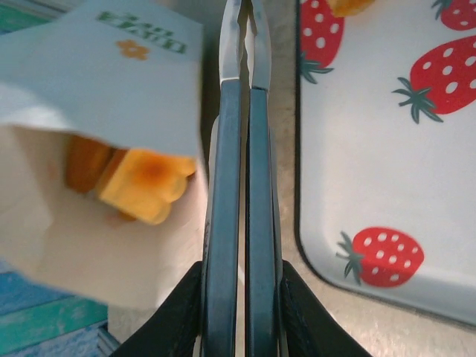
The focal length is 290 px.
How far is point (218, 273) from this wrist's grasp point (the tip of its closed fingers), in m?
0.021

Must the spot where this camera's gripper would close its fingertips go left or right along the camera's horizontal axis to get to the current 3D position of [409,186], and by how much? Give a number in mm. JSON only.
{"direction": "right", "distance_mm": 122}

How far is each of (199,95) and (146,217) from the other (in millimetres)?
138

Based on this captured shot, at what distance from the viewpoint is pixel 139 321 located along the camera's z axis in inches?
20.92

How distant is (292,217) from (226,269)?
0.708 feet

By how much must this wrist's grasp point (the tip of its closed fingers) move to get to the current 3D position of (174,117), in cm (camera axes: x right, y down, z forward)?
(-4.5, -7.3, 10.3)

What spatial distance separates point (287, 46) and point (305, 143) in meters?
0.101

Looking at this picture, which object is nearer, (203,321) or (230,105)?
(203,321)

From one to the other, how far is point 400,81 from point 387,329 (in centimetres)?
18.8

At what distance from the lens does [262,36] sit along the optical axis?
0.113 metres

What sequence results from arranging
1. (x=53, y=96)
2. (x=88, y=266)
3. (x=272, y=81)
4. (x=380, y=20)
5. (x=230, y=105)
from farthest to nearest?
(x=272, y=81) > (x=88, y=266) > (x=380, y=20) > (x=53, y=96) > (x=230, y=105)

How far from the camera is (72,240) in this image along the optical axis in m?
0.278

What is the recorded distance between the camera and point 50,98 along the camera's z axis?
16.8cm

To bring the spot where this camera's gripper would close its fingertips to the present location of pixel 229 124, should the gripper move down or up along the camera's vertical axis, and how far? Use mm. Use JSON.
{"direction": "up", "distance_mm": 50}

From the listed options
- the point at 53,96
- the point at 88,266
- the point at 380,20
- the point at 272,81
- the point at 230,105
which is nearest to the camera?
the point at 230,105

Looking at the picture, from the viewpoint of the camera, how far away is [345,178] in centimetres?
24.2

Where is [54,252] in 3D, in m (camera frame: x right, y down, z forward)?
(-0.161, 0.066, 0.253)

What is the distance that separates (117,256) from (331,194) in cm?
22.6

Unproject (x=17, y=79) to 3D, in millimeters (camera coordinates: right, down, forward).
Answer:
(-130, -58, 171)

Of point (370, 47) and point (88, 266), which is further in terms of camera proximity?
point (88, 266)

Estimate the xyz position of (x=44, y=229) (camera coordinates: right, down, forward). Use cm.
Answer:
(-16.5, 4.5, 24.6)

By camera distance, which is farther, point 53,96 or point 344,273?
point 344,273

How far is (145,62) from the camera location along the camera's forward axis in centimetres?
22.7

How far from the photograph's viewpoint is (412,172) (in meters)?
0.207

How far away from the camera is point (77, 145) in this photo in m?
0.315

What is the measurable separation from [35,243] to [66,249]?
0.105 feet

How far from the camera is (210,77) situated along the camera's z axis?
14.64 inches
